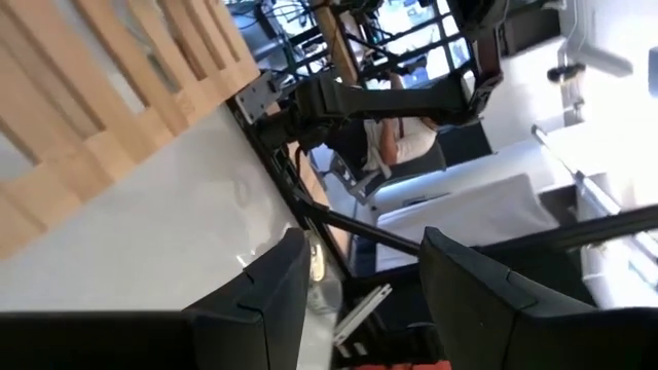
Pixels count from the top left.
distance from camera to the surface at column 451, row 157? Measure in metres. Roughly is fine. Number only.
4.0

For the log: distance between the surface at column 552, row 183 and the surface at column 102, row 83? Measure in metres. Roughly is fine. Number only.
3.9

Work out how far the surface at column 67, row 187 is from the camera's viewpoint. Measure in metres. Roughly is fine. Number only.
0.1

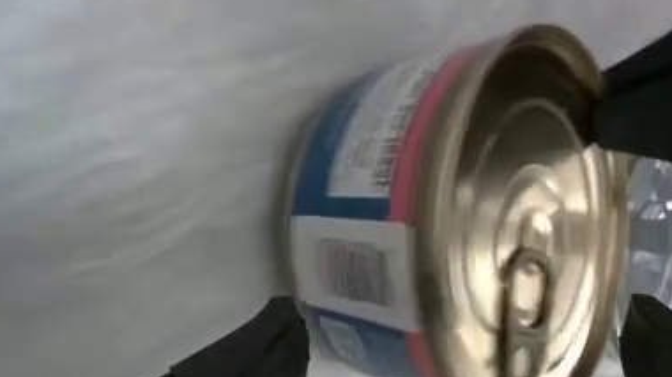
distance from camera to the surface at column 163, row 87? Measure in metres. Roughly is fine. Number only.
0.1

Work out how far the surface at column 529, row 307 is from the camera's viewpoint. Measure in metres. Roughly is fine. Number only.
0.1

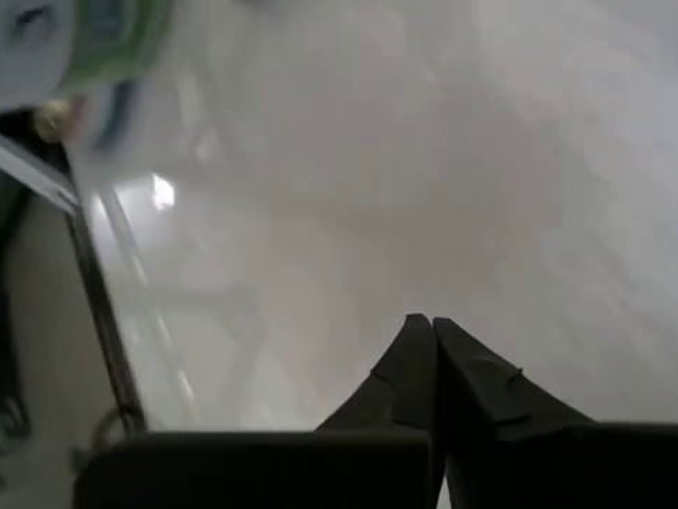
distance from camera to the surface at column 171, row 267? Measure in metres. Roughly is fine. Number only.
0.3

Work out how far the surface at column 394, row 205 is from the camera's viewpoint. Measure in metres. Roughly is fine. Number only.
0.2

